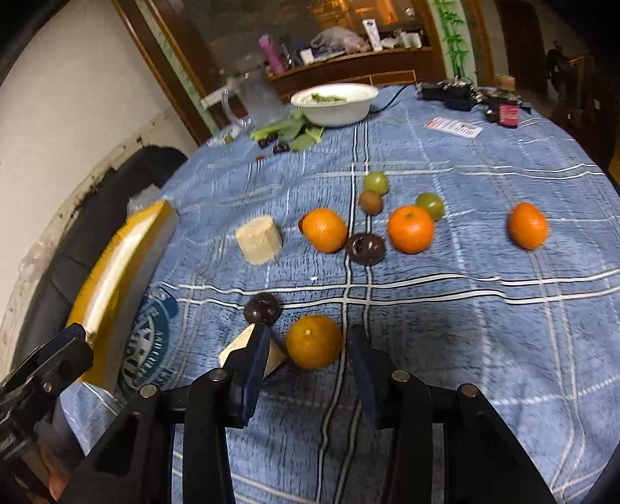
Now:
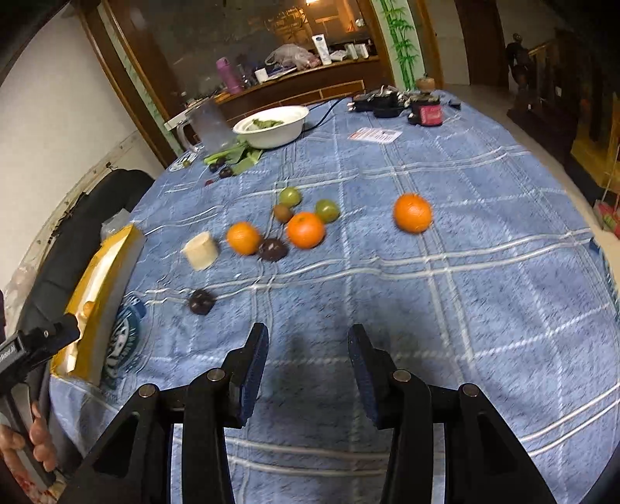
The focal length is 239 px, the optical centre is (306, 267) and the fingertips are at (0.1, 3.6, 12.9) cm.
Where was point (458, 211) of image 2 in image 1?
[560, 230]
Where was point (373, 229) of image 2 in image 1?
[484, 238]
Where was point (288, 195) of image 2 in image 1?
[376, 181]
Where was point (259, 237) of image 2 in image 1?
[348, 231]
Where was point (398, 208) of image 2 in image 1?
[517, 218]
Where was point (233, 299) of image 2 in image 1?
[312, 312]
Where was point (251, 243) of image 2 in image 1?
[337, 237]
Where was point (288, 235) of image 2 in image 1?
[386, 231]
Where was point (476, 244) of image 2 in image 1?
[579, 271]
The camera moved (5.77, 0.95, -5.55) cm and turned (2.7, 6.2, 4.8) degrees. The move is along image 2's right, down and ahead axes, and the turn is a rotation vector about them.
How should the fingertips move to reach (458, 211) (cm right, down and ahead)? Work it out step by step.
Same point in image 1: (560, 230)
Lens distortion: too large to triangulate
Estimated depth ≈ 19.5 cm
Right of the camera ≈ 14.9 cm
Down from the camera ≈ -5.5 cm
From the fingertips = (right, down, depth) - fingertips = (14.9, -5.5, 19.5) - (0.1, 3.6, 12.9) = (14.8, -9.1, 6.6) cm
Would closing now pinch that exact spot? no
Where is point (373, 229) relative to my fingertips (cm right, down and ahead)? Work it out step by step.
Same point in image 1: (484, 238)
Lens distortion: too large to triangulate
Estimated depth ≈ 21.7 cm
Right of the camera ≈ 6.3 cm
Down from the camera ≈ -3.6 cm
From the fingertips = (right, down, depth) - fingertips = (6.3, -3.6, 21.7) - (0.1, 3.6, 12.9) = (6.2, -7.2, 8.8) cm
Would closing now pinch that exact spot? no
